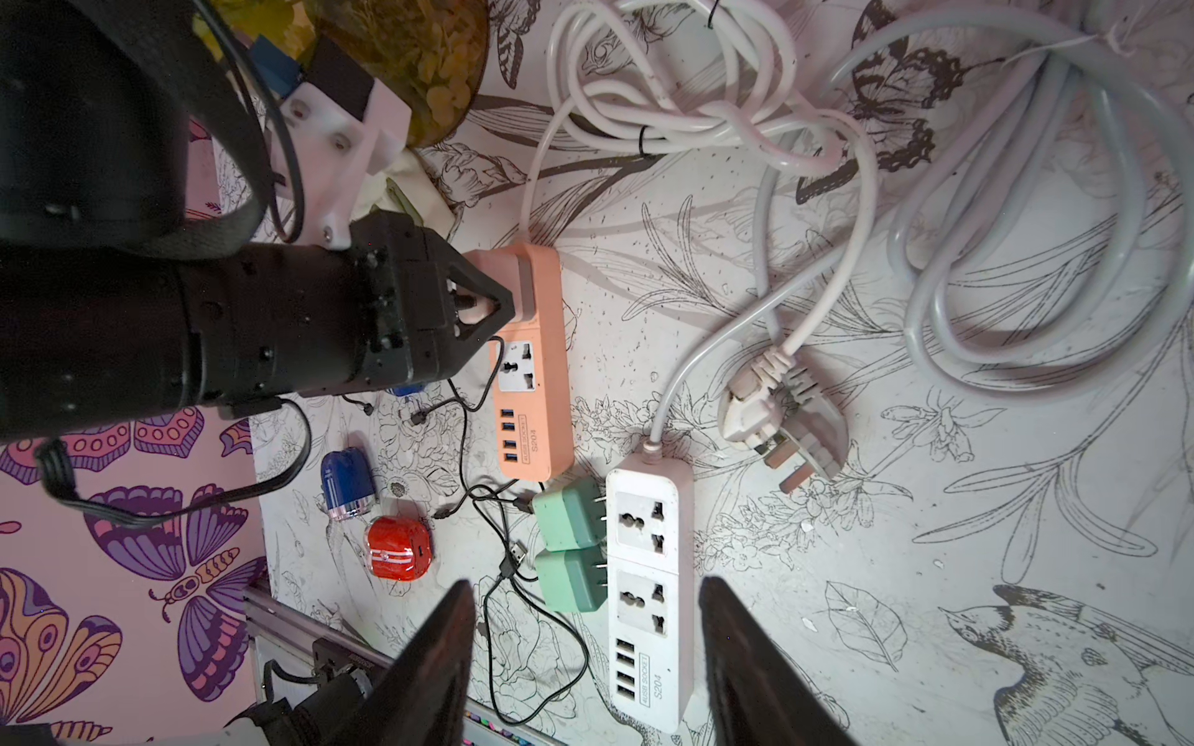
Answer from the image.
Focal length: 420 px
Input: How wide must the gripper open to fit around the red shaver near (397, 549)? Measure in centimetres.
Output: approx. 6.3 cm
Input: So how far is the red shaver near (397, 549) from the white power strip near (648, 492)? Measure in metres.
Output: approx. 0.275 m
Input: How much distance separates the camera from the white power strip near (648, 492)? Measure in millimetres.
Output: approx. 258 mm
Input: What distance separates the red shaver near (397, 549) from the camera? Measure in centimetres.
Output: approx. 39.9 cm
